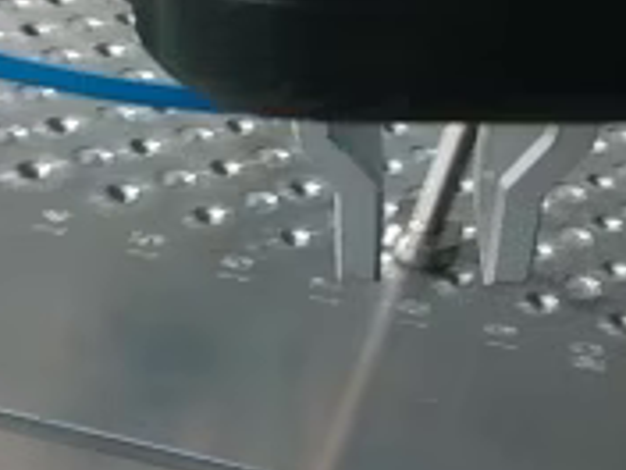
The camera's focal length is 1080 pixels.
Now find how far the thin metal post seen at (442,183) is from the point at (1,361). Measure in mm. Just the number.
101
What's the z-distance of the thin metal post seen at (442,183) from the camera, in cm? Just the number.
24
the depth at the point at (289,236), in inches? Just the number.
10
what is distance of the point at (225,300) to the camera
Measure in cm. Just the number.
22
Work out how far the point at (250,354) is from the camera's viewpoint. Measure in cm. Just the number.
21
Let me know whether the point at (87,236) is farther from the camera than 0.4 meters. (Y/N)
N.
